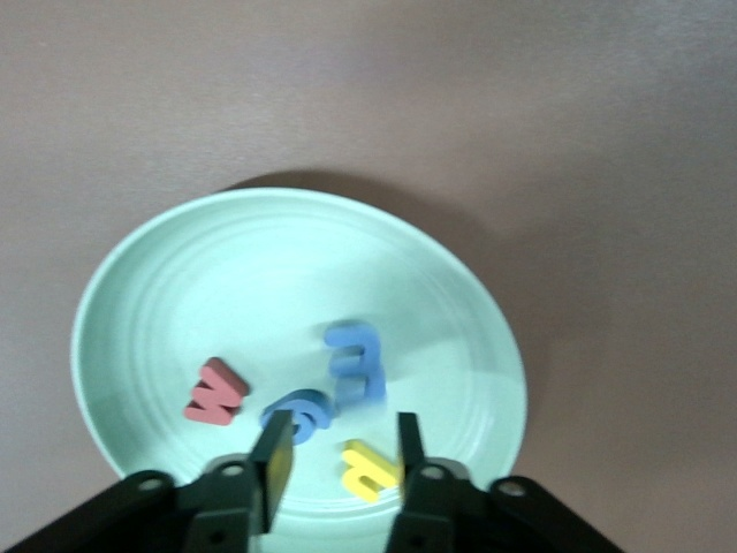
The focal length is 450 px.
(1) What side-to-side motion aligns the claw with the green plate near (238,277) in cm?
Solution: 4.9 left
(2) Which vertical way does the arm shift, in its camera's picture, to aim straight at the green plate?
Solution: up
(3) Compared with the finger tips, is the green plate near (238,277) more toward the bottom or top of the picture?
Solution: top
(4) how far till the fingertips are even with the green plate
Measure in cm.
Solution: 3.9
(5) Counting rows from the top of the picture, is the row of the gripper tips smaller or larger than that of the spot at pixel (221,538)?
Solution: smaller
